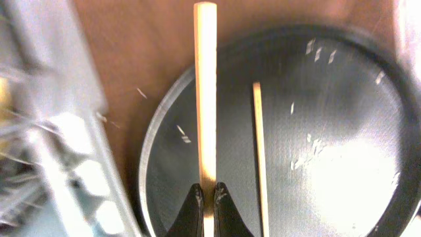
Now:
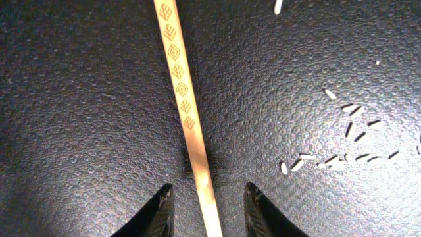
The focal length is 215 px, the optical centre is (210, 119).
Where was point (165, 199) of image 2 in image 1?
on the gripper
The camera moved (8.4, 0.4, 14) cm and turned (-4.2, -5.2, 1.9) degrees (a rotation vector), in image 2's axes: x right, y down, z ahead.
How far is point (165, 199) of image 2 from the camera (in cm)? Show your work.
Same point in image 1: it moves with the camera, so can't triangulate
Depth by eye ≈ 7.8 cm
